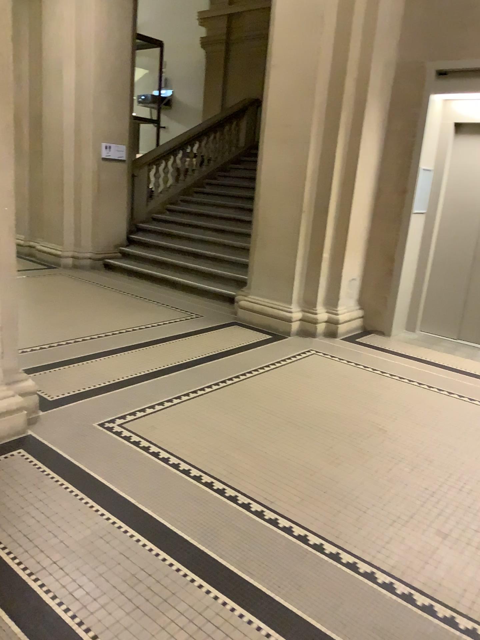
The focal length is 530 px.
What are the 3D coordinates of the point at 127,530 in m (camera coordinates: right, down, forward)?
(-0.47, 0.92, 2.26)

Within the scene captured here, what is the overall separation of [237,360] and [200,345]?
452 millimetres

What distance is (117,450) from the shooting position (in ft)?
9.50

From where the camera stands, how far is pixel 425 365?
475 centimetres

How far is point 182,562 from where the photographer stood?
2104 millimetres

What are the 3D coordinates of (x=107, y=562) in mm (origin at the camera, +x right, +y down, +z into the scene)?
(-512, 971, 2070)

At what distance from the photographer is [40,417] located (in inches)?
124

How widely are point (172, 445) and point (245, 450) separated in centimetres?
41

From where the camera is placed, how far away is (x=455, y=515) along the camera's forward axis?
8.46 feet

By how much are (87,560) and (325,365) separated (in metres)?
2.84

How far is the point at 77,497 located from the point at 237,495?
0.75 m

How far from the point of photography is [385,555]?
2.24 meters

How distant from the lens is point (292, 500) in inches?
102

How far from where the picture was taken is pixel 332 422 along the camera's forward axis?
346 cm

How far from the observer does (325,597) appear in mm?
1986

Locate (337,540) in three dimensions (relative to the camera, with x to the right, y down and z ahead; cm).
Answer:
(43, 99, 232)

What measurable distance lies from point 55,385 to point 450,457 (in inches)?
101

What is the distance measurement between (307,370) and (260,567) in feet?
7.80
